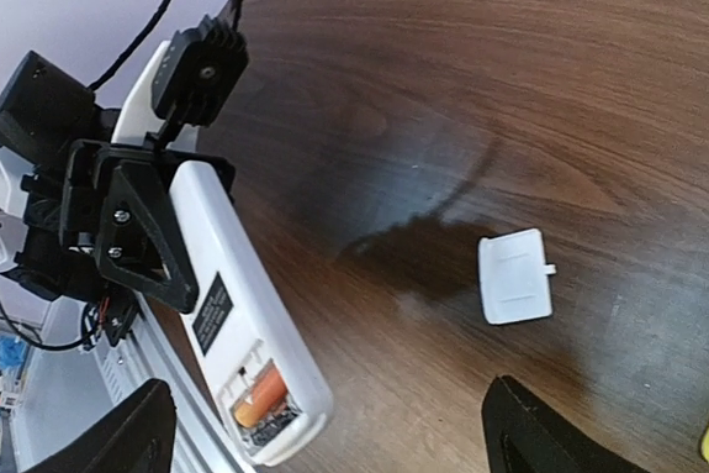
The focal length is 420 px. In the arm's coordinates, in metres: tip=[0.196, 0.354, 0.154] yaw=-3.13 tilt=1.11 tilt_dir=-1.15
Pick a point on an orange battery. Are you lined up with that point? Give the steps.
Orange battery: pixel (269, 392)
Spot straight below the gripper: (502, 396)
Gap right in the image ~ -0.039 m
Gap up in the image ~ 0.005 m
Image right, in the arm's axes = (cos(yaw), sin(yaw)) = (cos(-3.13), sin(-3.13)) = (-1.000, -0.012)
Image up, in the arm's axes = (-sin(yaw), cos(yaw)) = (0.012, -1.000)
Move = gap right * image right + gap up * image up = -0.039 * (-1.000, -0.012) + 0.005 * (0.012, -1.000) = (0.039, -0.005) m
Target = tip + move = (0.196, 0.354) + (0.039, -0.005) = (0.235, 0.349) m
Distance to move = sqrt(0.039**2 + (-0.005)**2) = 0.039 m
Lined up (within 0.02 m)? 0.039 >= 0.02, so no
